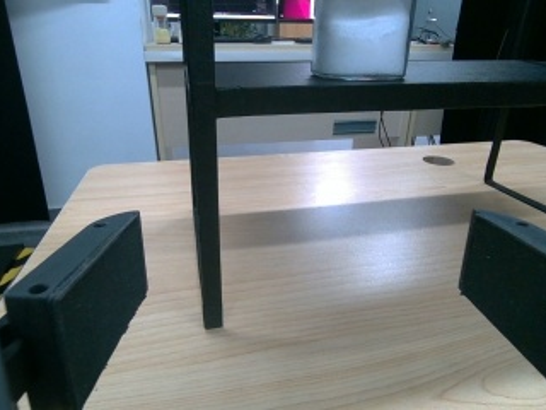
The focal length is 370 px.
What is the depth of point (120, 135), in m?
1.593
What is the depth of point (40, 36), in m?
1.394
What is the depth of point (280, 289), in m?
0.292
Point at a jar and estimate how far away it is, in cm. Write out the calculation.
Pixel: (362, 40)
Edges: (313, 40), (408, 40)
Size in pixels = 408 - 313 = 95 px
Real size ~ 5.2 cm
Distance from the camera = focal length * real size / size in pixels = 370 * 5.2 / 95 = 20.3 cm
